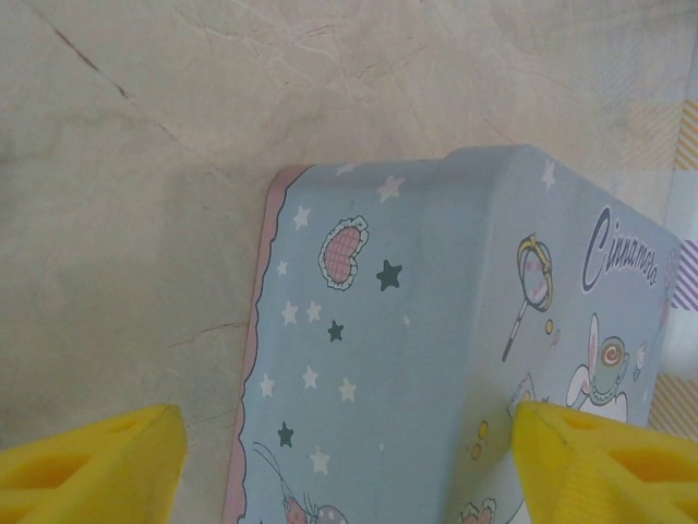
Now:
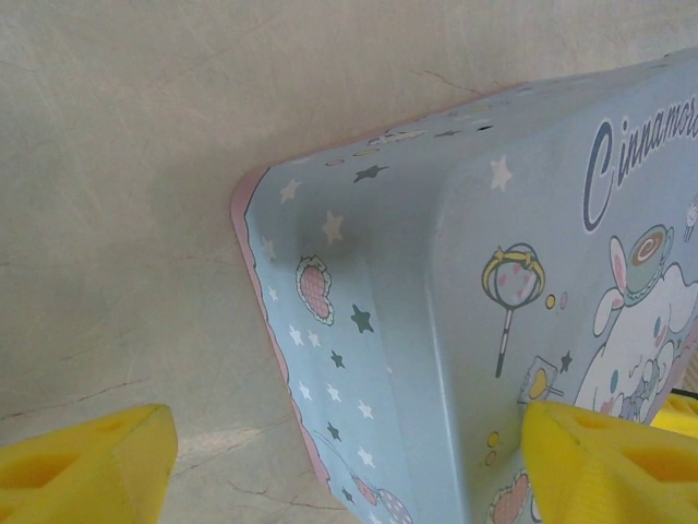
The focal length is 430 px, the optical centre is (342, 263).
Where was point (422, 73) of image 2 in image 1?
[195, 336]
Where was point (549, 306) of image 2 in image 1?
moved
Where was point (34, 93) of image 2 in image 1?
out of view
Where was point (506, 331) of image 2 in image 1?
moved
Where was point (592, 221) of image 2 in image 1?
moved
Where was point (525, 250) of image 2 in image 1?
moved
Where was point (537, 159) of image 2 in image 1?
moved
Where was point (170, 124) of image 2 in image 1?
out of view
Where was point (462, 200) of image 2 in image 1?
moved
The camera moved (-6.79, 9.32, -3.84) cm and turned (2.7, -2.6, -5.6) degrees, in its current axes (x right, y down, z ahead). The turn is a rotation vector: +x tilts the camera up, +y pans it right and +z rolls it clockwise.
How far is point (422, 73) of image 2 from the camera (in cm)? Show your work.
Match in image 1: (195, 336)
Lens distortion: small
With the camera's turn undone = (195, 336) rotated by (-2.7, 2.6, 5.6) degrees = (208, 342)
Disparity in y = 342 - 73 = 269 px
Pixels from centre = 342 - 263 = 79 px
Depth = (focal length * move down - pixels from centre * move ahead) / disparity = (430 * 9.32 - 79 * (-3.84)) / 269 = (4007.6 - (-303.36)) / 269 = 4310.96 / 269 = 16.0 cm
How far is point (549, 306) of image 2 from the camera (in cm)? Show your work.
Match in image 1: it moved, so can't triangulate
Depth: about 8.8 cm
